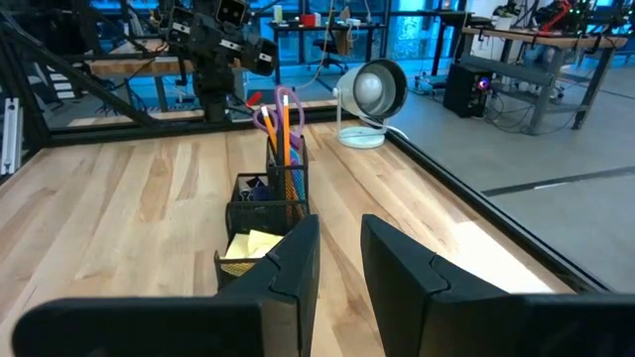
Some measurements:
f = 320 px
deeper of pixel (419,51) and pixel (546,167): pixel (419,51)
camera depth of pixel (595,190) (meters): 2.1
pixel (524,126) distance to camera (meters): 3.1
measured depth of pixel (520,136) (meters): 2.9
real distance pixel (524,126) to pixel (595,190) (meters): 1.2
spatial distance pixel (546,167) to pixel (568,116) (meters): 1.5
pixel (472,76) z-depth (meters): 3.1
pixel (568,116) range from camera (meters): 3.4
